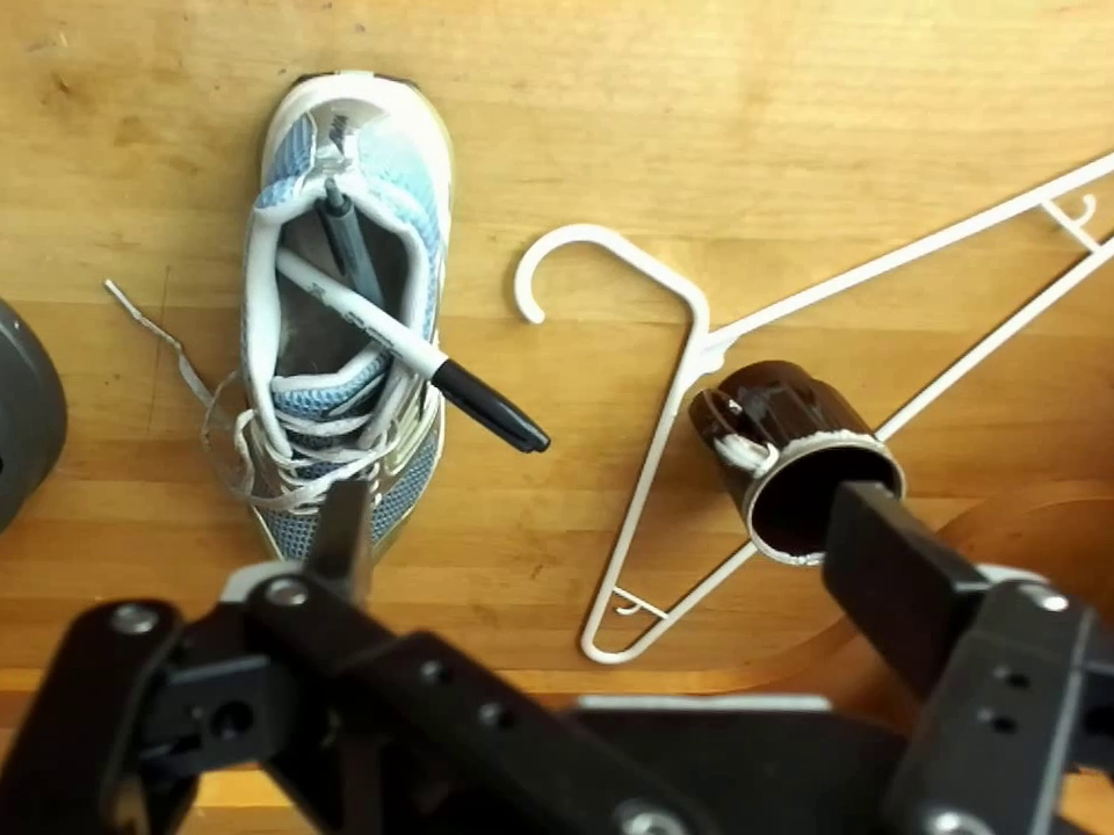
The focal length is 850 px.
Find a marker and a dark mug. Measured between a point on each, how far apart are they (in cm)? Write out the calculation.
Marker: at (468, 392), depth ≈ 31.8 cm
Dark mug: at (793, 442), depth ≈ 38.5 cm
Gap in the image plane ≈ 15.1 cm
Depth gap = 38.5 − 31.8 = 6.7 cm
Total distance = √(gap in the image plane² + depth gap²) = √(15.1² + 6.7²) = 16.5 cm
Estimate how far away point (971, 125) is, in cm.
38.8
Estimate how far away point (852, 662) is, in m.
0.56
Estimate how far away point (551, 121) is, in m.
0.38
